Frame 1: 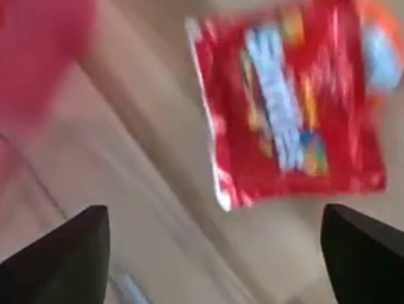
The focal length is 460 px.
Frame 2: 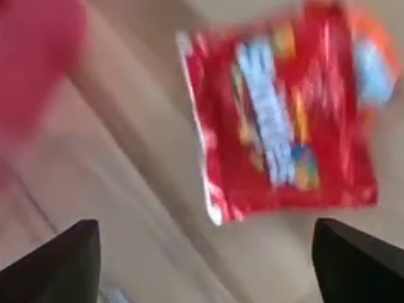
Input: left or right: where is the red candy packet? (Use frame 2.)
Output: right
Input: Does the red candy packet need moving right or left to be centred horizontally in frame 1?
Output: left
